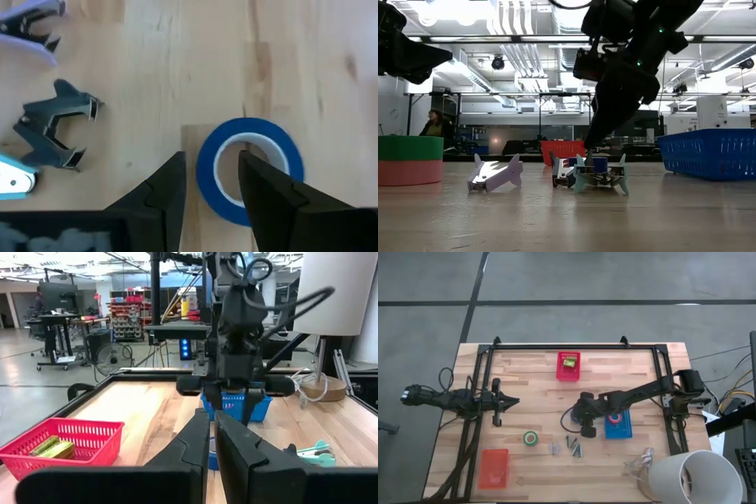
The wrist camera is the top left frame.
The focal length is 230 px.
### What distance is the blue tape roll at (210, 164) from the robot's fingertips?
25 mm

